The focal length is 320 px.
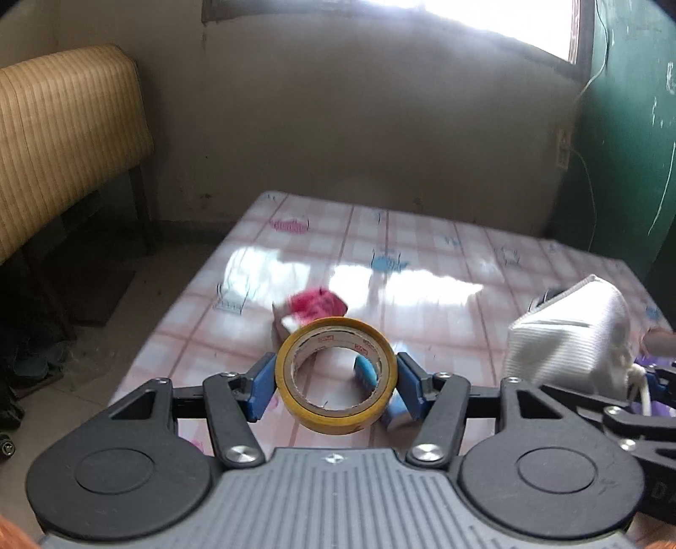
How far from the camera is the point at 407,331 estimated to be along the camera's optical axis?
0.331 m

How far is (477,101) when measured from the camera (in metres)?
0.826

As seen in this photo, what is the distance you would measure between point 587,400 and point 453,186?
3.468 feet

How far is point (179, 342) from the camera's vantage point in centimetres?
28.3

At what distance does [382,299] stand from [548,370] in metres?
0.253

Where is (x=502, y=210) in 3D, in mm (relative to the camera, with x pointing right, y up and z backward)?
(620, 303, -1062)

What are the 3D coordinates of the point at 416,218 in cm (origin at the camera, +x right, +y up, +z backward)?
(13.6, 12.4, -53.4)

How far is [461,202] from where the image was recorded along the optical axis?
1058mm

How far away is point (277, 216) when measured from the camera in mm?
497

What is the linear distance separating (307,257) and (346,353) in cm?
16.4

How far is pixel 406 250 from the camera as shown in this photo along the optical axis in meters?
0.452

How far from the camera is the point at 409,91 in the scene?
0.829 metres

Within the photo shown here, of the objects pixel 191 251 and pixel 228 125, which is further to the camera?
pixel 191 251

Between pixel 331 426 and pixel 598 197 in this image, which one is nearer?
pixel 331 426

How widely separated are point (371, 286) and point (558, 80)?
109.5 centimetres

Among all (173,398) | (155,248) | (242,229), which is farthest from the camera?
(155,248)

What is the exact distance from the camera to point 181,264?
40.27 inches

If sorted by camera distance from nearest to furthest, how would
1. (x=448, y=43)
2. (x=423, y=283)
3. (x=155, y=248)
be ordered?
(x=423, y=283), (x=448, y=43), (x=155, y=248)

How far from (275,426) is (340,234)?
310 millimetres

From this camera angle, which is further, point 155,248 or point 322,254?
point 155,248

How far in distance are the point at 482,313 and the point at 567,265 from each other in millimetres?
281

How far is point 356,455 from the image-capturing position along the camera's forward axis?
0.199 feet

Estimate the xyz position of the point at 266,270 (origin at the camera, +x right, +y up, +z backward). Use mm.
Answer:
(-90, 24, -385)
